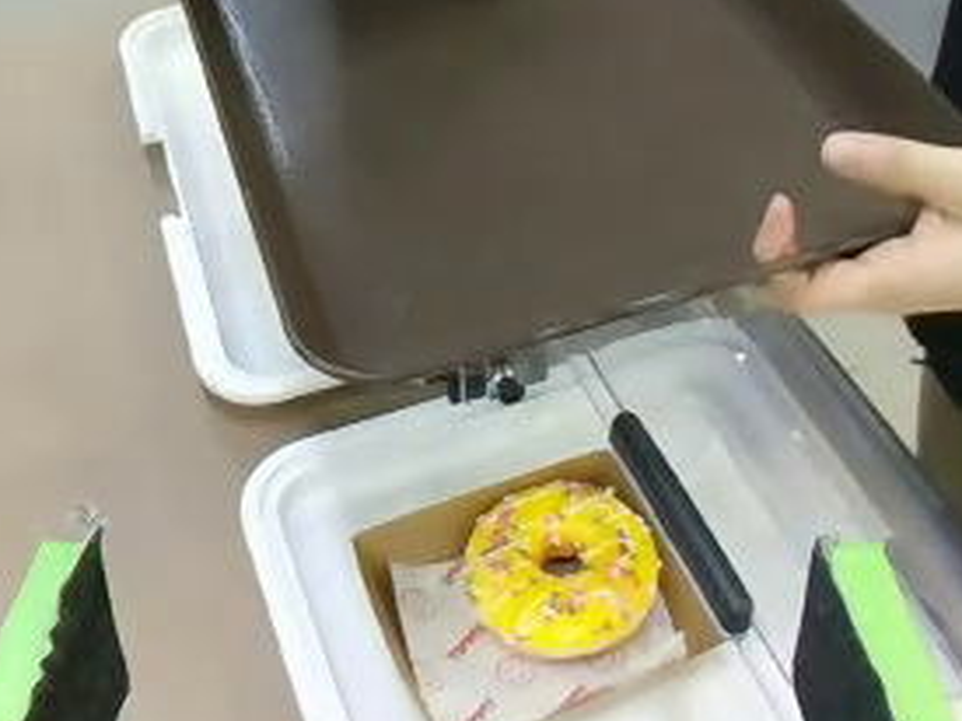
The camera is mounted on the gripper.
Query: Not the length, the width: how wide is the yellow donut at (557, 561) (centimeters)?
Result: Roughly 9.2 centimeters.
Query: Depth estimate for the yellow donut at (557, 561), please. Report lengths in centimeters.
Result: Roughly 59.5 centimeters.
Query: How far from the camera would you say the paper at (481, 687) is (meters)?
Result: Roughly 0.568 meters.
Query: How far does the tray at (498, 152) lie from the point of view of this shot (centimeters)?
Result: Roughly 55.9 centimeters.
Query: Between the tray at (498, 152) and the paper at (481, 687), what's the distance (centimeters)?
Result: Roughly 24.8 centimeters.
